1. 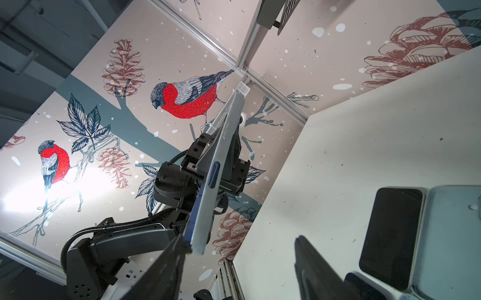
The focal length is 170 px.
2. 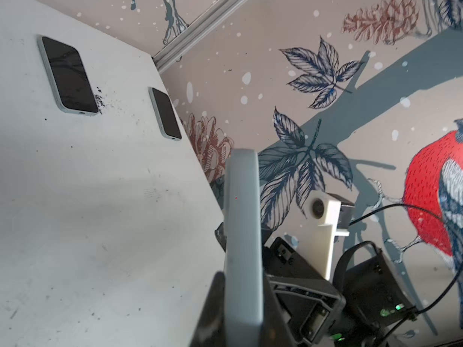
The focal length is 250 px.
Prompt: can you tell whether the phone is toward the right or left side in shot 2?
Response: left

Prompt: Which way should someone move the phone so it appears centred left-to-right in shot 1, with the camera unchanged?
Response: left

